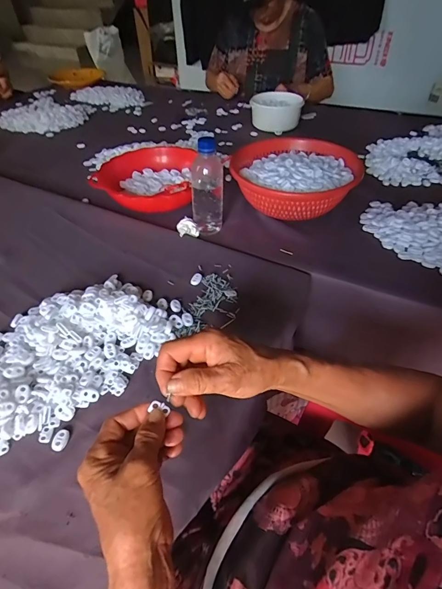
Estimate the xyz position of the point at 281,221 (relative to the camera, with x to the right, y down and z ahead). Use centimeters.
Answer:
(12.5, -14.9, 71.9)

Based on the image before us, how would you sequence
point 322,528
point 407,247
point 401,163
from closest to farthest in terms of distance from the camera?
point 322,528 → point 407,247 → point 401,163

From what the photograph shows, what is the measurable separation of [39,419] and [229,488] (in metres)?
0.256

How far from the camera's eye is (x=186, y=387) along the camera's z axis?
0.303m

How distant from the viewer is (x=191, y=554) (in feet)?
1.331

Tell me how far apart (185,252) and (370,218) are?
0.381 metres

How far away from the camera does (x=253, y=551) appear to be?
29.8 centimetres

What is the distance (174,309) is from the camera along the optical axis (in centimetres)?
53.0

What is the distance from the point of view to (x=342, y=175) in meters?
0.699

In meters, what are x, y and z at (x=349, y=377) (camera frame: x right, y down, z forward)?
(0.127, 0.082, 0.347)

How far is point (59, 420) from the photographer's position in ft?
1.326

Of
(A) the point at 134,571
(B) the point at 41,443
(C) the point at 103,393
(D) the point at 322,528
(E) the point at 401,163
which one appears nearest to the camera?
(A) the point at 134,571

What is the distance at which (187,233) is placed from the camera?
684 millimetres

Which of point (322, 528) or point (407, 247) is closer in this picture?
point (322, 528)

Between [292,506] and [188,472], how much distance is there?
0.109 m

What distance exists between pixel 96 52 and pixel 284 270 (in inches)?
81.65

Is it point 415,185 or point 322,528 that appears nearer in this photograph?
point 322,528

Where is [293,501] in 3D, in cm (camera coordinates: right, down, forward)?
(6.8, 19.4, 33.0)

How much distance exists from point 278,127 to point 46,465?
108.1 centimetres

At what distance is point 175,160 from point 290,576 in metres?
0.786

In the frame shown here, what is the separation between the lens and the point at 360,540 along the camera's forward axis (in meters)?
0.248

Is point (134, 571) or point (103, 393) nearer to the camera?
point (134, 571)

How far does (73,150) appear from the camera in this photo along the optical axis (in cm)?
102.4
